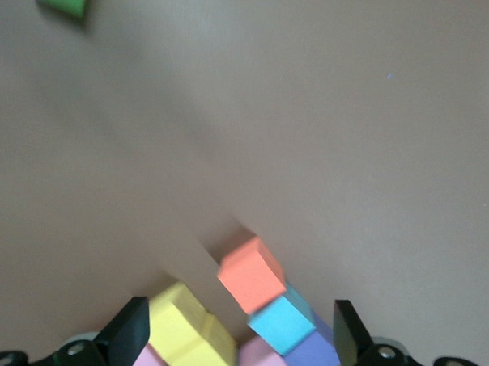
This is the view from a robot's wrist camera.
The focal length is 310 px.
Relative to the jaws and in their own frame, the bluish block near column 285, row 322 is 39 millimeters right, 113 millimeters down and 215 millimeters forward.
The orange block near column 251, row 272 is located 207 millimeters from the end effector's fingertips.
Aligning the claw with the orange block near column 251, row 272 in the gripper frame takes 2 millimeters left and 45 millimeters down.
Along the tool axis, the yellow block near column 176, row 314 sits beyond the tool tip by 211 millimeters.
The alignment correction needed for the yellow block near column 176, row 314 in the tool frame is 94 millimeters left and 101 millimeters down.
